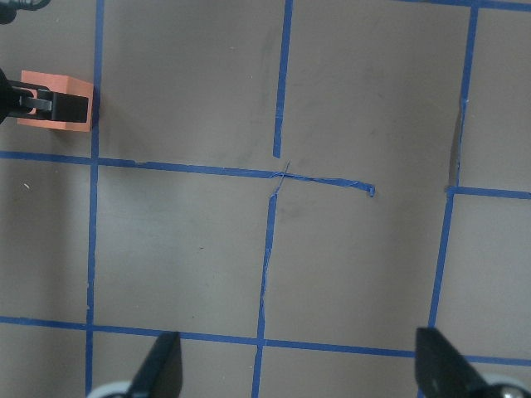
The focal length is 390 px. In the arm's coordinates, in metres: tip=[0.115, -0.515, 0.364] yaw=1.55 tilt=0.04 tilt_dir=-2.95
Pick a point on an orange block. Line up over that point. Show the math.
Orange block: at (60, 83)
Spot straight below the gripper: (281, 226)
Offset right in the image ≈ -0.255 m
Offset up in the image ≈ 0.183 m
Image right, in the arm's axes = (cos(yaw), sin(yaw)) = (cos(1.55), sin(1.55)) = (0.021, 1.000)
Image up, in the arm's axes = (-sin(yaw), cos(yaw)) = (-1.000, 0.021)
Move = offset right * image right + offset up * image up = -0.255 * (0.021, 1.000) + 0.183 * (-1.000, 0.021) = (-0.188, -0.251) m
Target = tip + move = (0.115, -0.515) + (-0.188, -0.251) = (-0.073, -0.766) m
Length of the move = sqrt((-0.188)^2 + (-0.251)^2) = 0.314 m
Lined up before the move (within 0.02 m)? 0.314 >= 0.02, so no
